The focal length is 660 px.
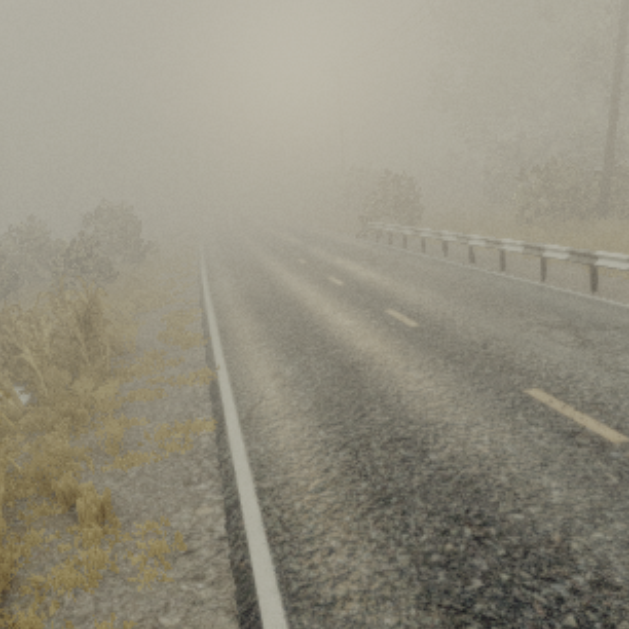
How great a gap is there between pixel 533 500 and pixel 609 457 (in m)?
1.11

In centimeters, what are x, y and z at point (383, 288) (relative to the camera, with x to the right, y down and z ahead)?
(156, -58, 1683)

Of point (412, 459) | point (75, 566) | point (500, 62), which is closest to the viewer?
point (75, 566)

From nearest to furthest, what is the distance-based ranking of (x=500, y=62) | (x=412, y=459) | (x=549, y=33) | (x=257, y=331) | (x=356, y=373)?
(x=412, y=459) < (x=356, y=373) < (x=257, y=331) < (x=500, y=62) < (x=549, y=33)

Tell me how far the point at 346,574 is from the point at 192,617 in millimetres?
1252

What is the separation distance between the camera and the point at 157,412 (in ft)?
32.9

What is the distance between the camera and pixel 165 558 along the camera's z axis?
581 cm

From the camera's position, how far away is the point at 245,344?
42.8 ft

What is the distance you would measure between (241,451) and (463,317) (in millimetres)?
6361

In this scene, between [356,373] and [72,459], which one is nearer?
[72,459]

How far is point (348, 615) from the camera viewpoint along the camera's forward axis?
4600 millimetres

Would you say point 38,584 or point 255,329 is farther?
point 255,329

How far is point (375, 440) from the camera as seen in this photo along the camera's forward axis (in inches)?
296

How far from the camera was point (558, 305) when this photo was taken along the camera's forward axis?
1323 cm

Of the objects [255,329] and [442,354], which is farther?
[255,329]

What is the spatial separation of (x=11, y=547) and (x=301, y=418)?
3902mm

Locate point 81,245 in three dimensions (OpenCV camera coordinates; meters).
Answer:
(-8.89, -2.60, 24.00)

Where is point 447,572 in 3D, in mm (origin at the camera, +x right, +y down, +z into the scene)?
(943, 1918, 4987)

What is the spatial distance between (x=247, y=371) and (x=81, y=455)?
140 inches

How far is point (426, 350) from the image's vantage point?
10843 mm

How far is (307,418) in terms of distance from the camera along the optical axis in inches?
335

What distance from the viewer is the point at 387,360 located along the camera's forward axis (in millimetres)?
10534
